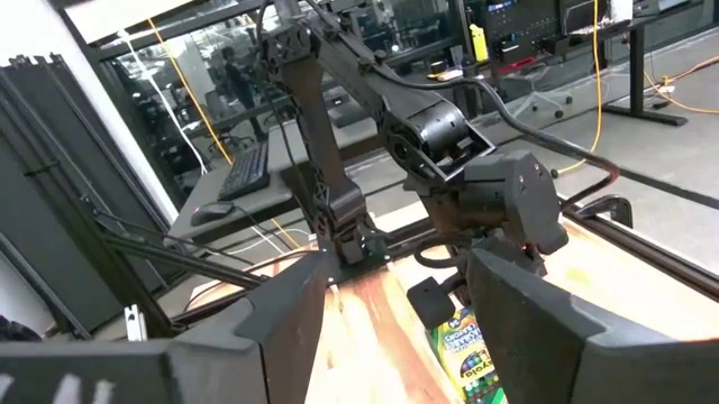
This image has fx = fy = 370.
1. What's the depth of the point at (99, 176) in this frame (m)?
2.70 meters
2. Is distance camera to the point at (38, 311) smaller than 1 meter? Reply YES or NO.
NO
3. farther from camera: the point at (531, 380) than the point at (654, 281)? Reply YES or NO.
NO
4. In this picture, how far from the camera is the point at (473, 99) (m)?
3.61 meters
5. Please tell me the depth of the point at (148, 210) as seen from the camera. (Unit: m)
3.02 meters
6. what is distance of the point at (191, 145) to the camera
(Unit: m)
3.46 meters
